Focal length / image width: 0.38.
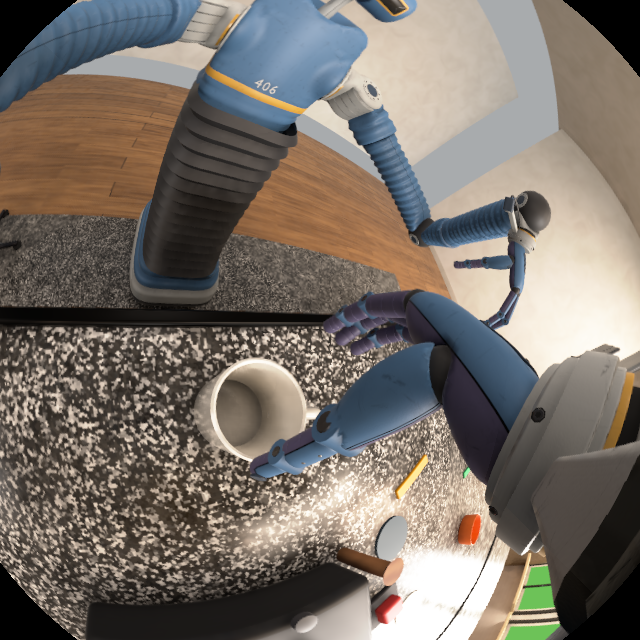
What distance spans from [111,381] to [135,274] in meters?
0.834

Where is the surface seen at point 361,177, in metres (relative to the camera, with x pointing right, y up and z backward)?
(0.670, 2.301, -3.404)

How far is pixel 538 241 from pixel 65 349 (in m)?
4.836

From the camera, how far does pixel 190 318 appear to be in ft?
0.781

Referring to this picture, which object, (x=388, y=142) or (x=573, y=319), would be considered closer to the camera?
(x=388, y=142)

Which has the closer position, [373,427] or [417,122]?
[373,427]

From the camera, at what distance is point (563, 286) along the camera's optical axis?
2424 mm

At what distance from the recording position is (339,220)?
2309 mm

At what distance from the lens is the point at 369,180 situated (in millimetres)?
3608

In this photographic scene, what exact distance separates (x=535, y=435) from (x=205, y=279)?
1.066 m

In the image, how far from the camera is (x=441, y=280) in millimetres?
3988

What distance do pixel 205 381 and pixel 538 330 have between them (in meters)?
4.463

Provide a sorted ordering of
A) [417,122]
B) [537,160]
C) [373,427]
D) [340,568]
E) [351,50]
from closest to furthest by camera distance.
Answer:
[373,427]
[340,568]
[351,50]
[537,160]
[417,122]

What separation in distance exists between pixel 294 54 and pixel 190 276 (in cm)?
81.8

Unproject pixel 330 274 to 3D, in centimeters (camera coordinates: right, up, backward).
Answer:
(8.1, 35.1, -184.2)

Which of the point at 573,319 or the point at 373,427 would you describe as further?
the point at 573,319

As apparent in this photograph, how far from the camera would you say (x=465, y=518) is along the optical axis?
0.447 meters

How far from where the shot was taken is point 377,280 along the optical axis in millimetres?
2295

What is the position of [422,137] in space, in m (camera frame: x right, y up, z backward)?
(2.343, 4.172, -4.078)

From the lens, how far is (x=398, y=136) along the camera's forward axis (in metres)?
4.048

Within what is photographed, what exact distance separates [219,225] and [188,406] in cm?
63.9

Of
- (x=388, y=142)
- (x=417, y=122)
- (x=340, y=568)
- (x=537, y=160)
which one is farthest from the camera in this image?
(x=417, y=122)

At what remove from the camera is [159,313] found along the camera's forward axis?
216mm
